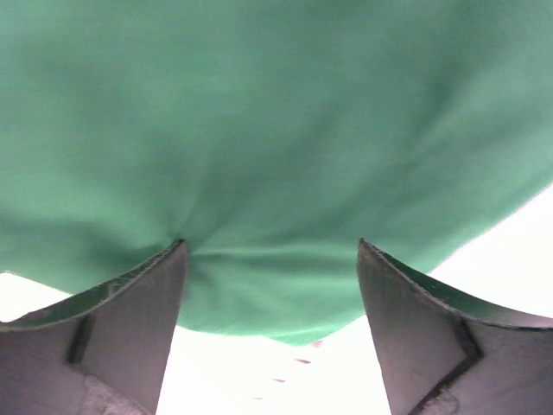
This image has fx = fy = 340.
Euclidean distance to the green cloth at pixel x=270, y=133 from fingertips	6 centimetres
